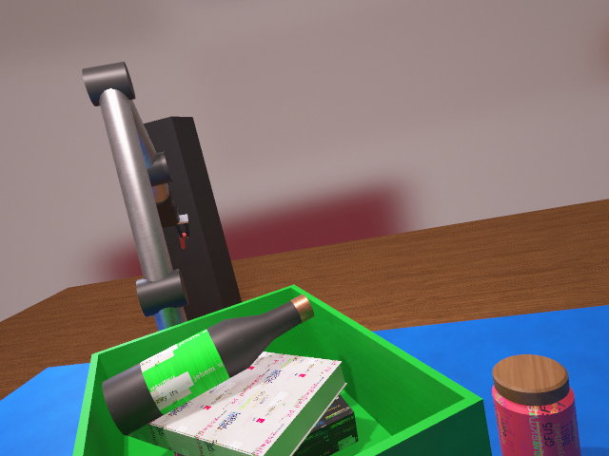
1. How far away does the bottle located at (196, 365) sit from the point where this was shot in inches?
18.0 inches
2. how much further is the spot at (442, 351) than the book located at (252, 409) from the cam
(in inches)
7.8 inches
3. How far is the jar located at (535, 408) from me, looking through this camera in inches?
13.7 inches
